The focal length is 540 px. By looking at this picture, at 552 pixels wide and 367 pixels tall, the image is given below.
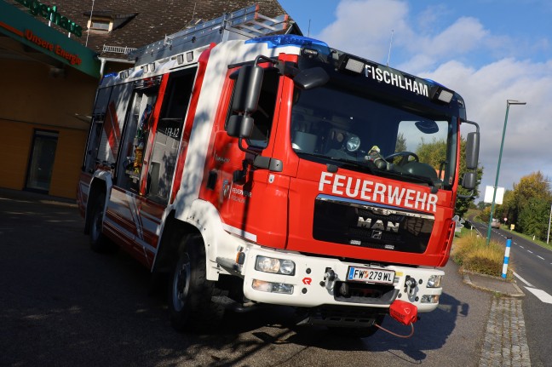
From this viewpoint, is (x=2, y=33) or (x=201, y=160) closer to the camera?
(x=201, y=160)

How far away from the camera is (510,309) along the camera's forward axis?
1037 cm

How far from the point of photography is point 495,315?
9.51 metres

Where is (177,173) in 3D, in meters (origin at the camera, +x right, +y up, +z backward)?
(-1.06, 0.11, -5.76)

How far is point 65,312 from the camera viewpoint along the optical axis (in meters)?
5.41

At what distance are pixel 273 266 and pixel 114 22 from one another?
19636 millimetres

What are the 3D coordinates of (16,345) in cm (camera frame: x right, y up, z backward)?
(-209, -130, -431)

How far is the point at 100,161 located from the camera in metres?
8.83

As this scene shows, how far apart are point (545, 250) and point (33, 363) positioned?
49.8 metres

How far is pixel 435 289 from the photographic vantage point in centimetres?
527

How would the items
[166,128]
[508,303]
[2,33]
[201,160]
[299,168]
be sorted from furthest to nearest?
[2,33] > [508,303] > [166,128] > [201,160] > [299,168]

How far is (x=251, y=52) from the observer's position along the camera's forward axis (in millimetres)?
5047

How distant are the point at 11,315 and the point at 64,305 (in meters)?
0.66

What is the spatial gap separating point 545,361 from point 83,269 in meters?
6.22

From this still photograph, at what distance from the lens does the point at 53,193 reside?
771 inches

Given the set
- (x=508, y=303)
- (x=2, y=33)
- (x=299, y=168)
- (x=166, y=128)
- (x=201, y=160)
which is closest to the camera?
(x=299, y=168)

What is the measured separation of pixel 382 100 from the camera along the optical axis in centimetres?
512

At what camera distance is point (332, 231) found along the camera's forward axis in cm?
470

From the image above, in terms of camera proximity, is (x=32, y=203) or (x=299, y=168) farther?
(x=32, y=203)

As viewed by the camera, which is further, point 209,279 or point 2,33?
point 2,33

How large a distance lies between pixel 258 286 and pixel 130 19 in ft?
65.9

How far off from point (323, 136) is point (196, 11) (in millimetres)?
18392

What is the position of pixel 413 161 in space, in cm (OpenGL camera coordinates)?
(137, 22, -534)
